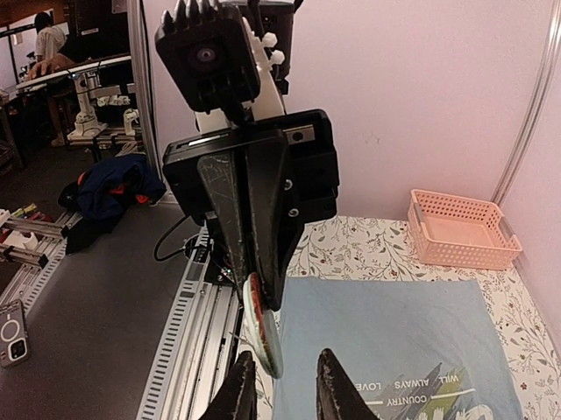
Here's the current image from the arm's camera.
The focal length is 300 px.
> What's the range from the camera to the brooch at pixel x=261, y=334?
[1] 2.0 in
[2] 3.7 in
[2]
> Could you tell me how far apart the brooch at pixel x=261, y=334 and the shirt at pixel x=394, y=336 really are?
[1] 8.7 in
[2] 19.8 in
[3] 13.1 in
[2]
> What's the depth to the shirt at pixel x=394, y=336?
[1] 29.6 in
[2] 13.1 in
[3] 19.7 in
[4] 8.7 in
[3]
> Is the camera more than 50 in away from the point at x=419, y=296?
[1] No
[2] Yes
[1]
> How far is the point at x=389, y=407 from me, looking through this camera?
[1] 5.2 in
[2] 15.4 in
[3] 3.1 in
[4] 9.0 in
[2]
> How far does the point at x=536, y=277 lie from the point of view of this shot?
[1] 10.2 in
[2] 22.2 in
[2]
